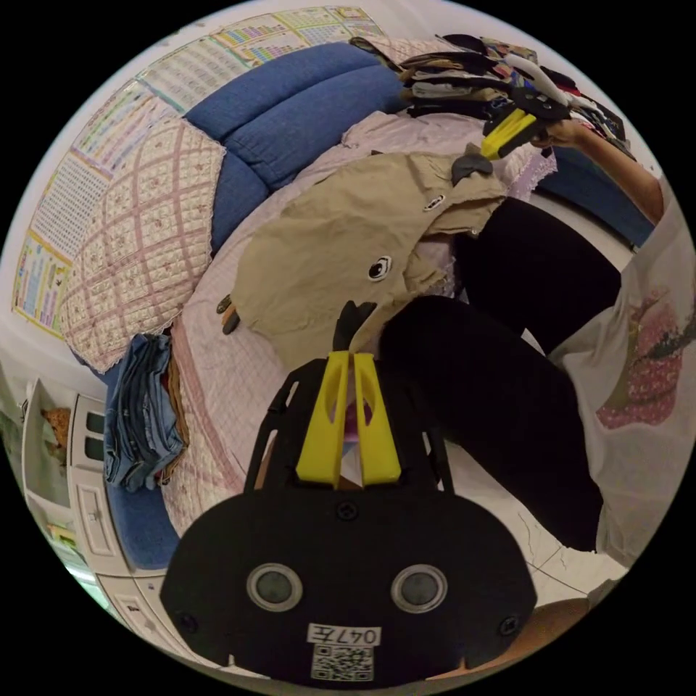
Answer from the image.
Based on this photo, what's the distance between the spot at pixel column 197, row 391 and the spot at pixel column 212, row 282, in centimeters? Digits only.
40.7

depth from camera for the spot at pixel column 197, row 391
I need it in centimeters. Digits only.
47.2

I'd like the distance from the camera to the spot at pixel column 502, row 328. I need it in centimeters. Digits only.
23.5

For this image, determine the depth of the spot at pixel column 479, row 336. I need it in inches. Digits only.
9.4

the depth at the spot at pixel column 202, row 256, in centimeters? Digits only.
62.9

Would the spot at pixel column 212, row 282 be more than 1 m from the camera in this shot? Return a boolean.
false

